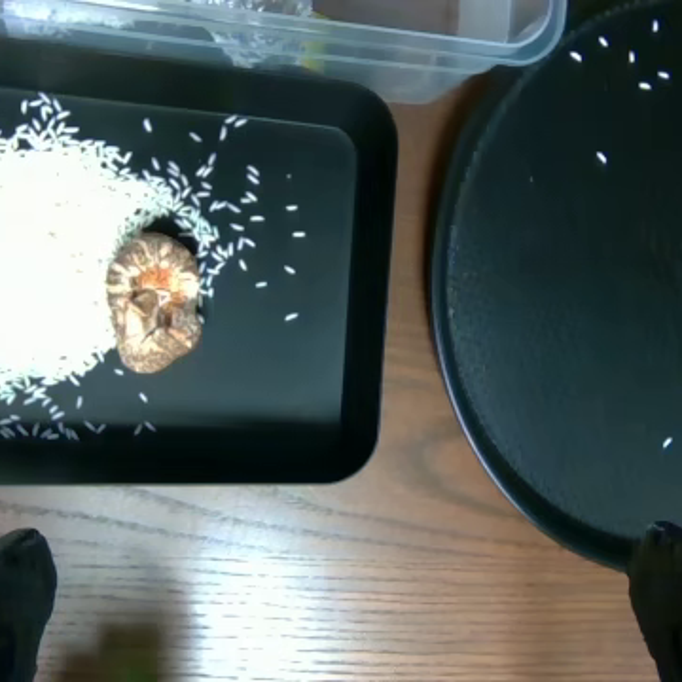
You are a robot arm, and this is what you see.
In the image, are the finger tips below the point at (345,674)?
No.
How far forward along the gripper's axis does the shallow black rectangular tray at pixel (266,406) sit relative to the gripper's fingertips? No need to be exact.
204 mm ahead.
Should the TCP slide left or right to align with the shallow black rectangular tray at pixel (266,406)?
That's left.
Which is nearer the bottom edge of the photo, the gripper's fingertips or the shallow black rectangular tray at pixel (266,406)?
The gripper's fingertips are closer to the bottom edge than the shallow black rectangular tray at pixel (266,406).
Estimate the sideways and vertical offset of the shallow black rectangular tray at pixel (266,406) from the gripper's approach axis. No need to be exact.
Move the gripper 41 mm to the left and 101 mm down.
